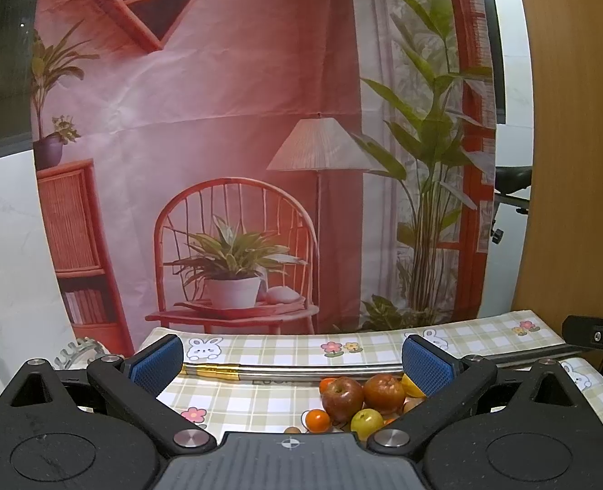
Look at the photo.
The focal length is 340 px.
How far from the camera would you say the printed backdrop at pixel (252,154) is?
around 74.2 cm
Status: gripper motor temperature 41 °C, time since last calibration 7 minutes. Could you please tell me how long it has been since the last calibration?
7 minutes
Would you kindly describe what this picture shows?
A black gripper with blue pads faces a table with a pile of fruit and a metal bar, in front of a backdrop printed with a pink room, a chair, a lamp and plants.
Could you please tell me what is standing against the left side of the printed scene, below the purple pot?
It is a reddish cabinet with shelves holding a row of books.
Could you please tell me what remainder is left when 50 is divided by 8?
The remainder is 2.
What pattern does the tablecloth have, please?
Checks with bunnies and flowers
